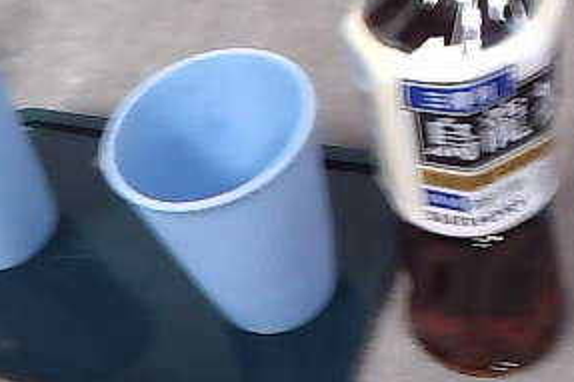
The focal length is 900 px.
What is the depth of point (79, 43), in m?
0.551
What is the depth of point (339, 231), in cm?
41.4
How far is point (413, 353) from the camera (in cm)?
37.2
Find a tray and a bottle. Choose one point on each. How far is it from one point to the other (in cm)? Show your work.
Tray: pixel (97, 321), depth ~ 41.9 cm
Bottle: pixel (453, 31), depth ~ 23.8 cm
Difference across the image ~ 15.3 cm
Depth difference = 41.9 - 23.8 = 18.1 cm
Distance = sqrt(difference across the image**2 + depth difference**2) = sqrt(15.3**2 + 18.1**2) = 23.7 cm
